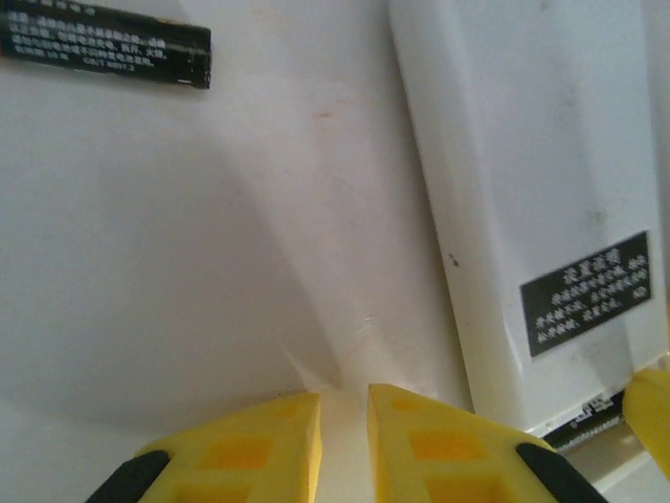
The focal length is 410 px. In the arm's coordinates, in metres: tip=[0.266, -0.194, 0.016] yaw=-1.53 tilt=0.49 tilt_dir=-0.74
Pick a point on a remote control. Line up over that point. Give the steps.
Remote control: pixel (522, 189)
Going straight down, the gripper lands at: (341, 403)
Offset right in the image ≈ 0.031 m
Offset up in the image ≈ 0.047 m
Image right, in the arm's axes = (cos(yaw), sin(yaw)) = (cos(-1.53), sin(-1.53)) = (0.041, -0.999)
Image up, in the arm's axes = (-sin(yaw), cos(yaw)) = (0.999, 0.041)
Move = offset right · image right + offset up · image up = 0.031 · (0.041, -0.999) + 0.047 · (0.999, 0.041) = (0.048, -0.029) m
New position = tip + move = (0.266, -0.194) + (0.048, -0.029) = (0.314, -0.223) m
Distance to move = √(0.048² + (-0.029)²) = 0.056 m
Already lined up (within 0.02 m)? 0.056 ≥ 0.02, so no
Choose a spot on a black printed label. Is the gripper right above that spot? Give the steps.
Black printed label: pixel (106, 41)
Going straight down, the gripper lands at: (341, 403)
Offset right in the image ≈ -0.041 m
Offset up in the image ≈ 0.070 m
Image right, in the arm's axes = (cos(yaw), sin(yaw)) = (cos(-1.53), sin(-1.53)) = (0.041, -0.999)
Image up, in the arm's axes = (-sin(yaw), cos(yaw)) = (0.999, 0.041)
Move = offset right · image right + offset up · image up = -0.041 · (0.041, -0.999) + 0.070 · (0.999, 0.041) = (0.068, 0.044) m
New position = tip + move = (0.266, -0.194) + (0.068, 0.044) = (0.334, -0.150) m
Distance to move = √(0.068² + 0.044²) = 0.081 m
Lined up (within 0.02 m)? 0.081 ≥ 0.02, so no
